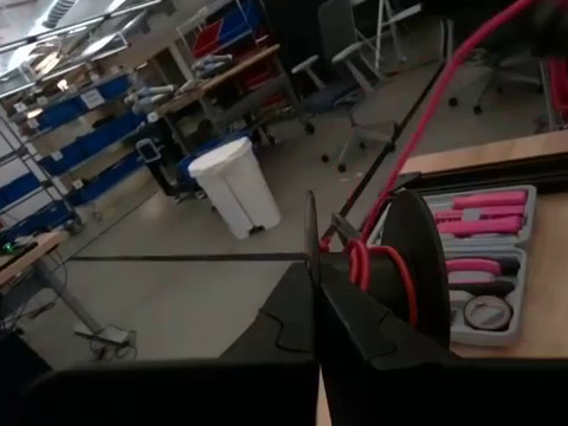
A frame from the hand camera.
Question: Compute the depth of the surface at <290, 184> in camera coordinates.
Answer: The camera is 324.1 cm from the surface at <290, 184>.

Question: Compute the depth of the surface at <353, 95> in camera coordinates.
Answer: Maybe 277.3 cm.

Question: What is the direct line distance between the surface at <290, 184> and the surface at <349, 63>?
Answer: Approximately 106.2 cm.

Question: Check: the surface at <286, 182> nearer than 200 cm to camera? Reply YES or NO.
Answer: NO

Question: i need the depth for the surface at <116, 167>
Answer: 496.9 cm from the camera.

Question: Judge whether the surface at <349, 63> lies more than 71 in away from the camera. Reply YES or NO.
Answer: YES

